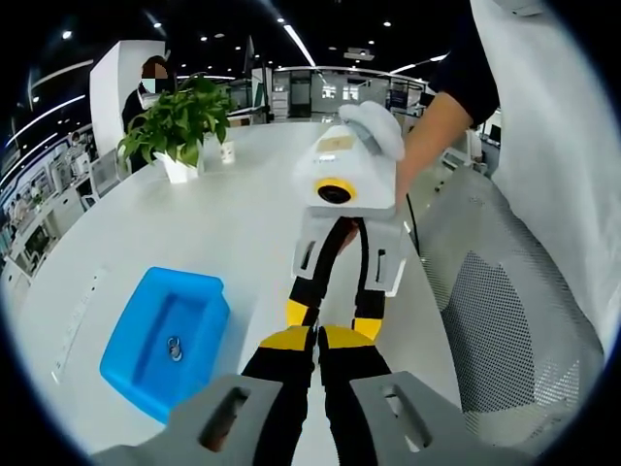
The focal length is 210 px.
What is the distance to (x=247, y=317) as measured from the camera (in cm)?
22.0

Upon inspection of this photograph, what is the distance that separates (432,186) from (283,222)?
2911 millimetres

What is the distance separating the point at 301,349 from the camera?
8.4 centimetres

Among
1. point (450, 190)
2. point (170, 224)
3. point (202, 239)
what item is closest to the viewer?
point (450, 190)

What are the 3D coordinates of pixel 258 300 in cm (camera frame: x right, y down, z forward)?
(-7.0, 8.3, 24.1)

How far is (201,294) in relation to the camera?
0.21 meters

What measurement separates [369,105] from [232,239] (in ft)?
0.98

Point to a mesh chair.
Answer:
[505,321]

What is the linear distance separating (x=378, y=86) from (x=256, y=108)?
4.92 metres

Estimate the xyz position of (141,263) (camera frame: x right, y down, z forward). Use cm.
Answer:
(-31.9, 5.5, 27.4)

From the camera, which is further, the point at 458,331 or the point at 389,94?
the point at 389,94

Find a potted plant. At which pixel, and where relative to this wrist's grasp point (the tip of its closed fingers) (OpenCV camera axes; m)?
[176, 120], offset (-0.353, -0.344, 0.256)

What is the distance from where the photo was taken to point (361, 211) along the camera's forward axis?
0.514 ft

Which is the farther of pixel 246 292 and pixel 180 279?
pixel 246 292

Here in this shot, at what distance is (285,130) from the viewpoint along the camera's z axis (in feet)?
3.93

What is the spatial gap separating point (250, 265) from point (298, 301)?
5.63 inches

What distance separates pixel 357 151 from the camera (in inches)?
4.60

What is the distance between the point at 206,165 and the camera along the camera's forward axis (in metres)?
0.67

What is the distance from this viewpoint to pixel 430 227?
0.33 meters
